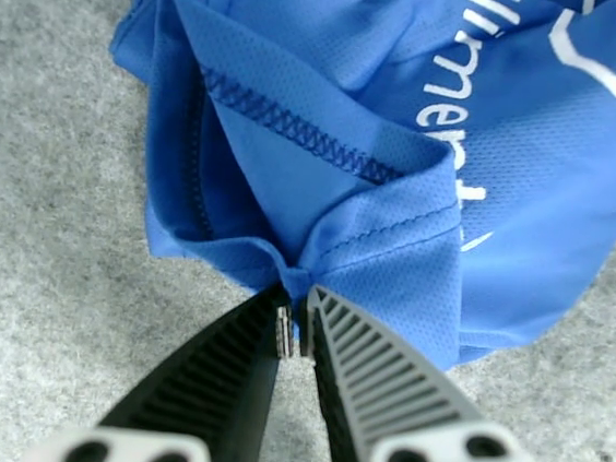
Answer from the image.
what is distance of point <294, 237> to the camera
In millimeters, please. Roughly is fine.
Approximately 137 mm.

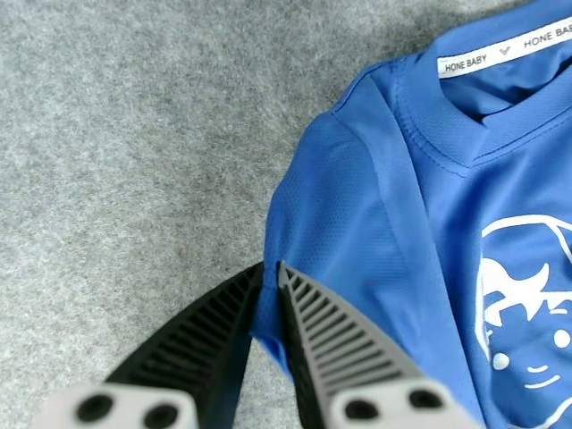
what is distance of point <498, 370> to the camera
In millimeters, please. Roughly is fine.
Approximately 218 mm.

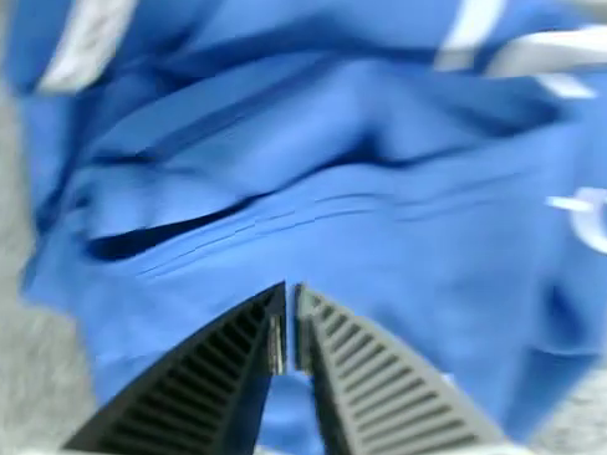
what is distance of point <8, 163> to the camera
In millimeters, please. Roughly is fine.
Approximately 188 mm.

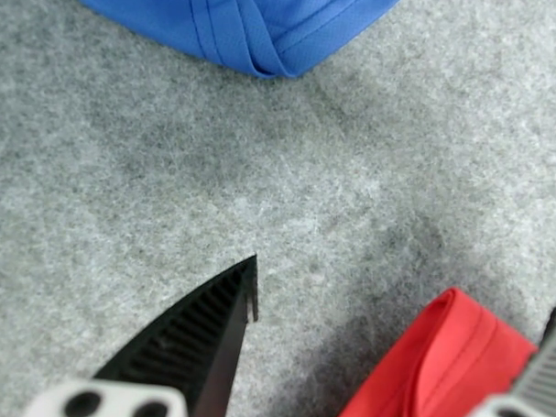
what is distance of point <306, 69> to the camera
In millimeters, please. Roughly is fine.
Approximately 161 mm.

